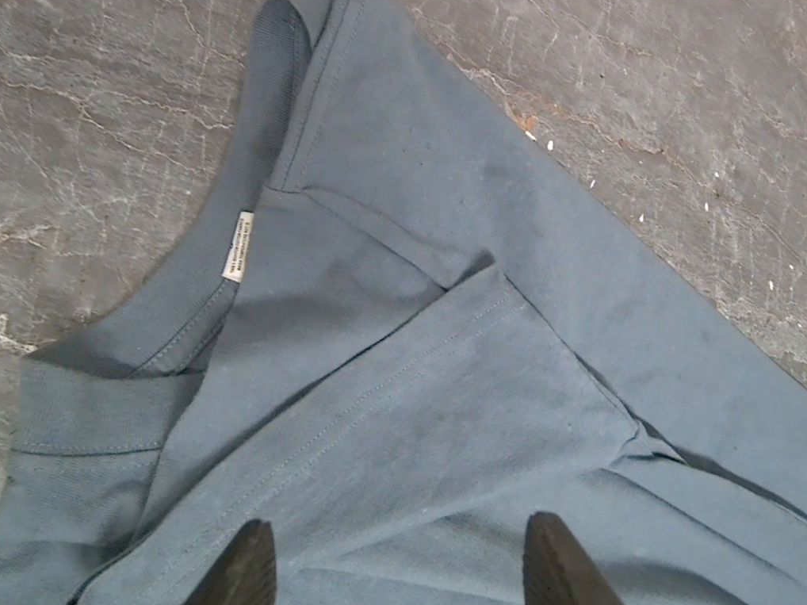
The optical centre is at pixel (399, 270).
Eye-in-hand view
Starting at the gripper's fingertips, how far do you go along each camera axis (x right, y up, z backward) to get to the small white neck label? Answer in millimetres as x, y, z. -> [-63, 65, -126]
